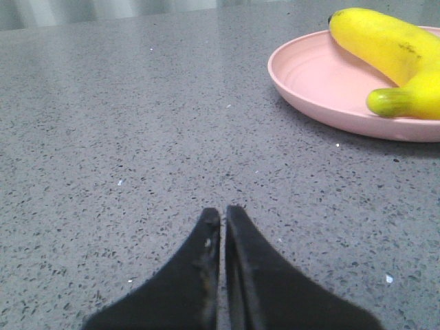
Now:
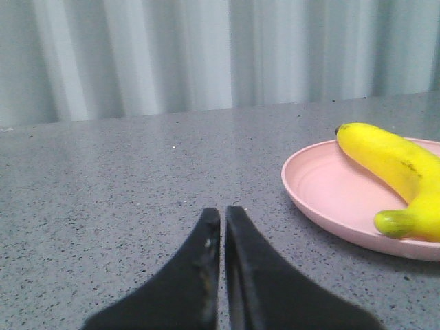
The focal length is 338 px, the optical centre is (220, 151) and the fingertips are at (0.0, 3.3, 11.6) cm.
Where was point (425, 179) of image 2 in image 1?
[425, 59]
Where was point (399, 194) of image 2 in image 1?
[395, 82]
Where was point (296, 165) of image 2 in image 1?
[284, 57]
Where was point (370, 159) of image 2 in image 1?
[365, 46]
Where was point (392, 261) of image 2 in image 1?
[382, 145]
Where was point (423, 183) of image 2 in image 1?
[422, 64]
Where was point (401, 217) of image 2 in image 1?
[397, 94]
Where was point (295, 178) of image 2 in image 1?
[283, 70]
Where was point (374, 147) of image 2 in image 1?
[369, 32]
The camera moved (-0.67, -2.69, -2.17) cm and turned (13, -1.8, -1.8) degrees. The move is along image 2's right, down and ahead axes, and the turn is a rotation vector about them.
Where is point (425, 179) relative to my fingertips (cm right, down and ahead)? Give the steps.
In image 1: (425, 59)
Lens distortion: small
Corrected for the turn = (425, 59) rotated by (-13, 1.8, 1.8) degrees = (434, 143)
Parallax in y = 143 - 179 = -36 px
Pixels from centre = 143 - 151 = -8 px
Depth = (focal length × move down - pixels from centre × move ahead) / parallax = (338 × (-2.69) - (-8) × (-2.17)) / (-36) = (-909.22 - 17.36) / (-36) = -926.58 / (-36) = 25.7 cm
Right of the camera ≈ 15.4 cm
Down from the camera ≈ 2.1 cm
Offset = (right, down, depth) - fingertips = (15.4, 2.1, 25.7) - (0.0, 3.3, 11.6) = (15.4, -1.2, 14.1) cm
If I closed now, would that point be between the fingertips? no
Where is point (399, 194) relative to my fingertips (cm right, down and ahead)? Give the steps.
In image 1: (395, 82)
Lens distortion: small
Corrected for the turn = (395, 82) rotated by (-13, 1.8, 1.8) degrees = (406, 165)
Parallax in y = 165 - 194 = -29 px
Pixels from centre = 165 - 151 = 14 px
Depth = (focal length × move down - pixels from centre × move ahead) / parallax = (338 × (-2.69) - 14 × (-2.17)) / (-29) = (-909.22 - (-30.38)) / (-29) = -878.84 / (-29) = 30.3 cm
Right of the camera ≈ 15.9 cm
Down from the camera ≈ 3.8 cm
Offset = (right, down, depth) - fingertips = (15.9, 3.8, 30.3) - (0.0, 3.3, 11.6) = (15.9, 0.5, 18.7) cm
If I closed now, would that point be between the fingertips? no
